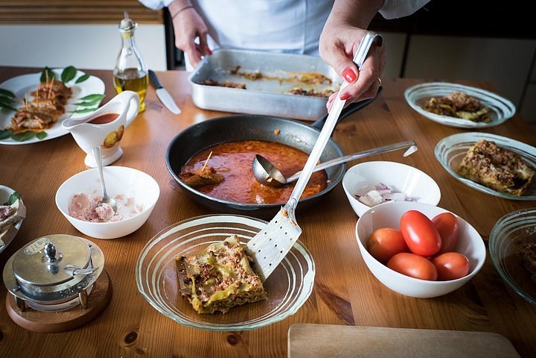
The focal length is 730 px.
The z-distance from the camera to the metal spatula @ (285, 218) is 88.9 cm.
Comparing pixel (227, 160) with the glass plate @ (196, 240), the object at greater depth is pixel (227, 160).
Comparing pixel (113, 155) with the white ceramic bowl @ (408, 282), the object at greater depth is pixel (113, 155).
